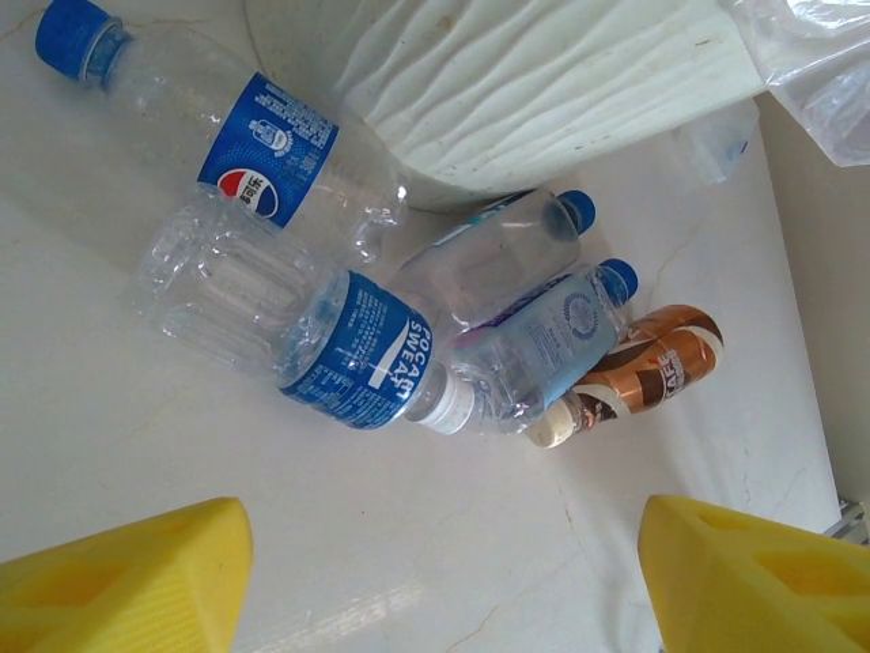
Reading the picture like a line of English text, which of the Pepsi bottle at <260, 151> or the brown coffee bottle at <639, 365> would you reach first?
The Pepsi bottle.
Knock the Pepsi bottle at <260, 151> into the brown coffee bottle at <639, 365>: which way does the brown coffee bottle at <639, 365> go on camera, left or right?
Right.
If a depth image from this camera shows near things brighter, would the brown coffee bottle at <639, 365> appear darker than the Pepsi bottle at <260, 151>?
Yes.
